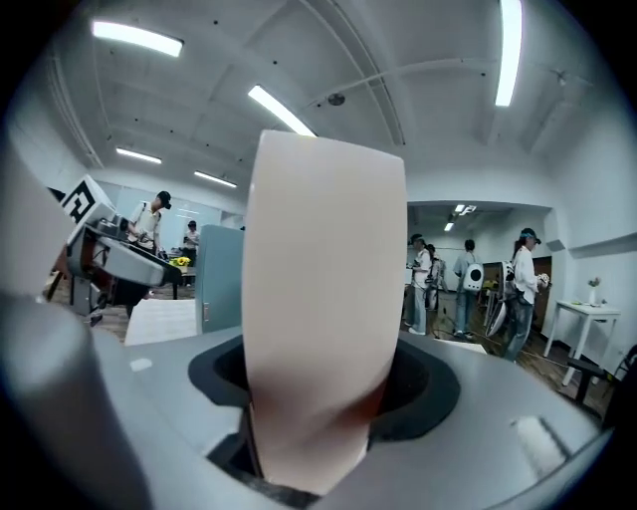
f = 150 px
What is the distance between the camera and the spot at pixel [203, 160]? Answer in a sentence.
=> It's roughly 347 cm from the lens.
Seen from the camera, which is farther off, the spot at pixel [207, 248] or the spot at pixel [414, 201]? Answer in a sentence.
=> The spot at pixel [414, 201] is more distant.
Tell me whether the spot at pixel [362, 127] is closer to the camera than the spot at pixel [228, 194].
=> yep
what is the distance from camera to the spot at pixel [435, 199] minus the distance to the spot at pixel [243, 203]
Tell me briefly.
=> -312 cm.
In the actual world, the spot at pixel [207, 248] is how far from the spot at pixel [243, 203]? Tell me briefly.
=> About 584 cm.
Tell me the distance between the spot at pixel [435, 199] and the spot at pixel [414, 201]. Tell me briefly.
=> Somewhere around 34 cm.
